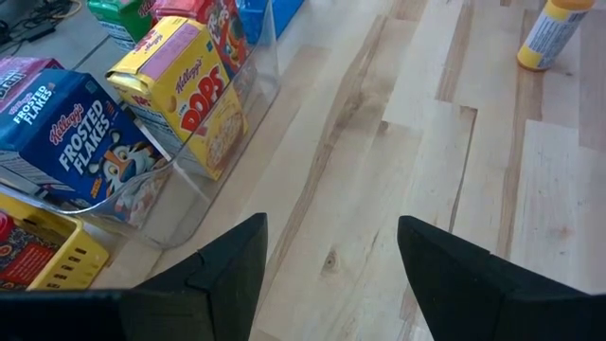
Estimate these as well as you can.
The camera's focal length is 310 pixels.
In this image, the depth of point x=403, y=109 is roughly 0.323 meters.
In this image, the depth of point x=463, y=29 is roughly 0.377 meters.
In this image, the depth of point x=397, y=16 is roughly 0.406 meters.
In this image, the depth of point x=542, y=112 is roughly 0.300 meters.
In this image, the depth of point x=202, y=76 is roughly 0.239 meters.
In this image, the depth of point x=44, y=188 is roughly 0.218 meters.
